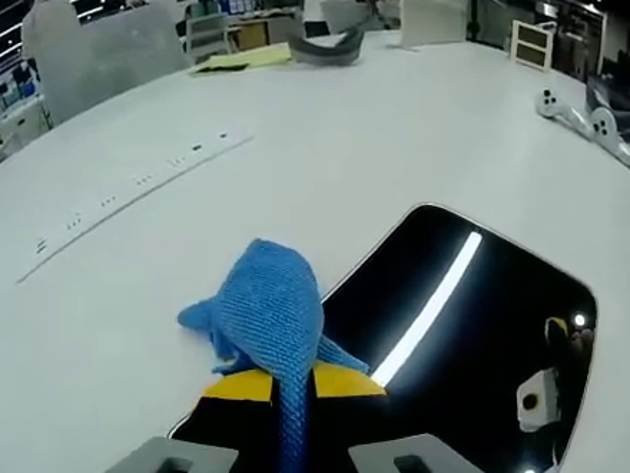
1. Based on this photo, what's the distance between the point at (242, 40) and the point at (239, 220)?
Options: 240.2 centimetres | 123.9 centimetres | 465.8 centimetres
465.8 centimetres
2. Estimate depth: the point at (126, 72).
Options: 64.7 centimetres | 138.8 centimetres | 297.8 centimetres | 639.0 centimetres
64.7 centimetres
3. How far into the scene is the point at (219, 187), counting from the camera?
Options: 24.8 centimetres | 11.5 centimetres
24.8 centimetres
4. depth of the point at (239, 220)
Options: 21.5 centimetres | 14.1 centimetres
21.5 centimetres
